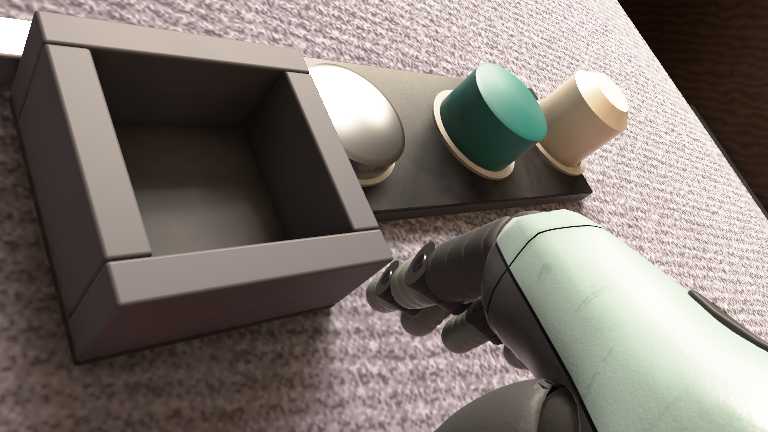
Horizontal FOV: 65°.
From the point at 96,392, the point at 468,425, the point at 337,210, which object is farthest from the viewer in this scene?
the point at 337,210

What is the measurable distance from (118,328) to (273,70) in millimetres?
175

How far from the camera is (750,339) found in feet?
0.30

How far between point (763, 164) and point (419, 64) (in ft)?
7.06

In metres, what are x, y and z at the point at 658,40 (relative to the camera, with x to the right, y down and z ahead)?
(1.126, -0.720, 2.491)

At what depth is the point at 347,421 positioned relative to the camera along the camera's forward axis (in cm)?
34.4

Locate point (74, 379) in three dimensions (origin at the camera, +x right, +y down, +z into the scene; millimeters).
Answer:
(-138, 73, 271)

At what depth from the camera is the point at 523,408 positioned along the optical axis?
0.313 ft

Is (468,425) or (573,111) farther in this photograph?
(573,111)

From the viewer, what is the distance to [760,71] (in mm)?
2241

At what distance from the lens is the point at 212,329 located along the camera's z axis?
1.017ft

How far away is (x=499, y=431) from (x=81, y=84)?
0.823 ft

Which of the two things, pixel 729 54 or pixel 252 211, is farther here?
pixel 729 54

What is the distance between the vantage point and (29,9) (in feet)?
1.18

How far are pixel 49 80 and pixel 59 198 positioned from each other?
5.2 cm

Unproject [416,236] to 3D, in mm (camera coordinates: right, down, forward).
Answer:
(25, 16, 463)

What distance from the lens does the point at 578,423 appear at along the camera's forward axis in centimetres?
9.0

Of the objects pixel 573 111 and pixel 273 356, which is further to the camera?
pixel 573 111

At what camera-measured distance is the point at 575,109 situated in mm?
592

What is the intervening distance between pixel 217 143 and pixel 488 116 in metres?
0.22

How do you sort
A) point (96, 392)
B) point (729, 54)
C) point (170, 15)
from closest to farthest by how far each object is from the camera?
point (96, 392) < point (170, 15) < point (729, 54)

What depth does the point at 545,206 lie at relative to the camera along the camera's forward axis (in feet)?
1.98

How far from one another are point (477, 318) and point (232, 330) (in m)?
0.16
